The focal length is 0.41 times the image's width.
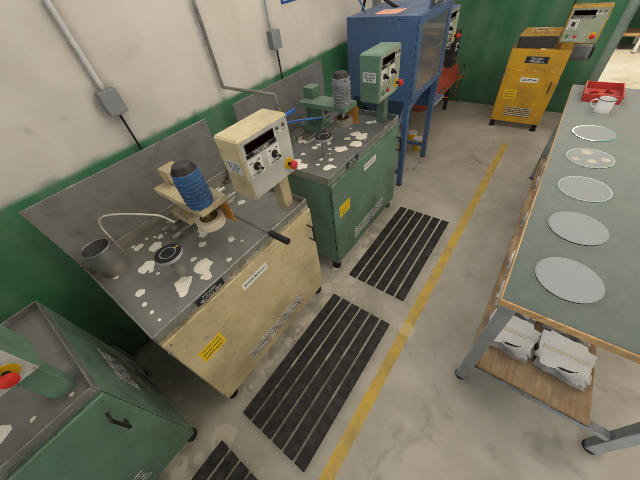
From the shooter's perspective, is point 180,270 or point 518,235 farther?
point 518,235

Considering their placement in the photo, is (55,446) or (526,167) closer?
(55,446)

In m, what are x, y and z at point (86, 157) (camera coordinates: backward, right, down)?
(-1.264, -1.072, -0.379)

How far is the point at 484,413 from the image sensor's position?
1.394 metres

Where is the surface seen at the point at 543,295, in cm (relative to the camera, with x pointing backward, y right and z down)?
(-94.8, 77.0, 19.1)

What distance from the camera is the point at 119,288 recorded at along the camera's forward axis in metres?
1.210

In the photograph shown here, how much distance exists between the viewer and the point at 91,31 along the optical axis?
44.51 inches

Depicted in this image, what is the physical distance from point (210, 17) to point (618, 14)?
3.852 metres

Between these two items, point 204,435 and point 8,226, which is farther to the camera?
point 204,435

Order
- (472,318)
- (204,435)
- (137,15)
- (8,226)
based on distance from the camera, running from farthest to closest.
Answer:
(472,318)
(204,435)
(137,15)
(8,226)

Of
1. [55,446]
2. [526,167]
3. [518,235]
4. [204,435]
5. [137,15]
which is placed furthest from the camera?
[526,167]

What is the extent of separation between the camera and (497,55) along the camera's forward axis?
341.7 centimetres

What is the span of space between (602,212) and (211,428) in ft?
7.039

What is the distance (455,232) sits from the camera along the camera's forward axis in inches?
88.77

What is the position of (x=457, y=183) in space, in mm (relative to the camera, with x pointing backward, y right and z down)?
(-2691, 1344, -552)

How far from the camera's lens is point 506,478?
1221 millimetres

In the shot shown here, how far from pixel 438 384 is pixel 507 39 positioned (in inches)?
155.95

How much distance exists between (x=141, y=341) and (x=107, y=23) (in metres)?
1.763

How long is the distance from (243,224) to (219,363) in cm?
68.4

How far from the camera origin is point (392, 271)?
2.047m

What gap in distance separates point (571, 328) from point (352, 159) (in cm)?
126.4

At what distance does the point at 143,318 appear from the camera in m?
1.087

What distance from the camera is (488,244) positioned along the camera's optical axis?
83.89 inches
